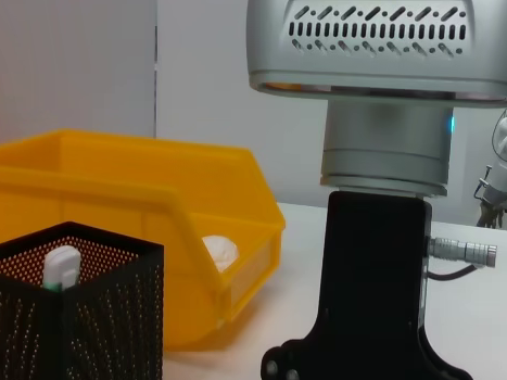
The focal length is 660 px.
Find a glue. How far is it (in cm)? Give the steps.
Location: (62, 266)
Edges: (60, 290), (63, 245)
Size in the image = √((63 − 60)² + (290 − 245)²) = 45 px
Real size ≈ 2.0 cm
Distance from the camera = focal length × real size / size in the image = 660 × 2.0 / 45 = 29.3 cm
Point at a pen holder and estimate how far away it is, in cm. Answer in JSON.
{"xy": [62, 309], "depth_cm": 29.4}
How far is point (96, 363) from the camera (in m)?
0.319
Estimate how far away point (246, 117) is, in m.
0.862
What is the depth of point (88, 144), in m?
0.591
